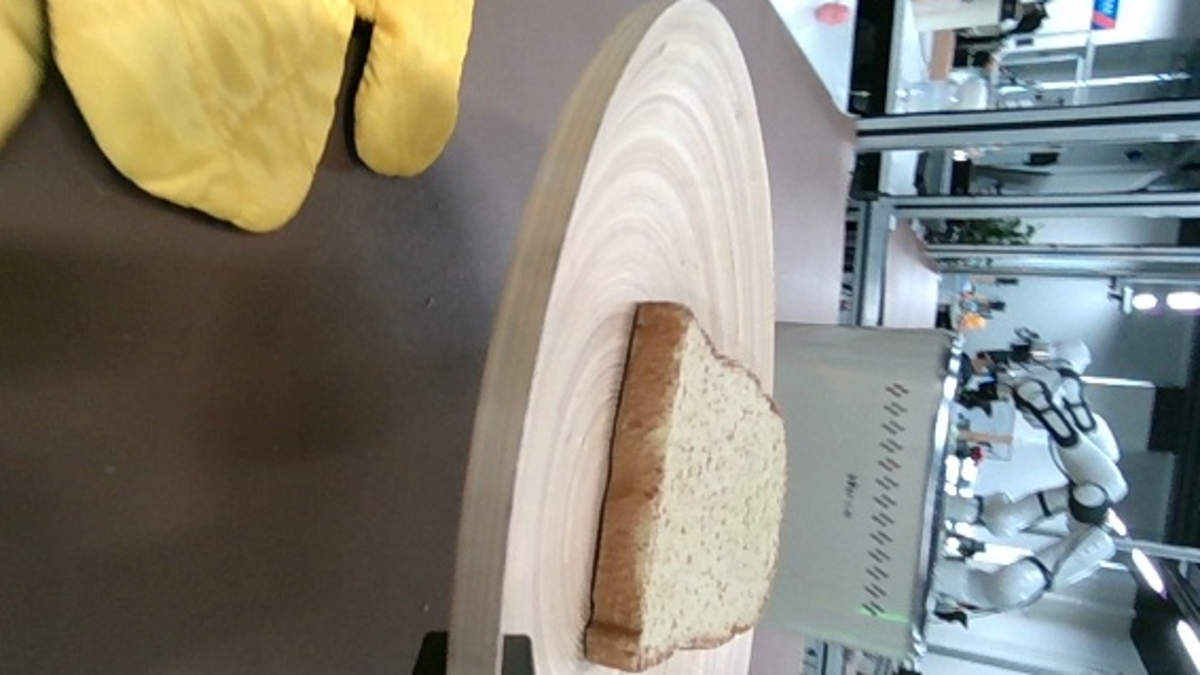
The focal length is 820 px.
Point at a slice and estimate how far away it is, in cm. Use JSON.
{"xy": [688, 536], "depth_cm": 27.4}
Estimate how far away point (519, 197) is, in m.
0.36
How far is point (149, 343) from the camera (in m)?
0.21
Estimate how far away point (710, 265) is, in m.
0.29
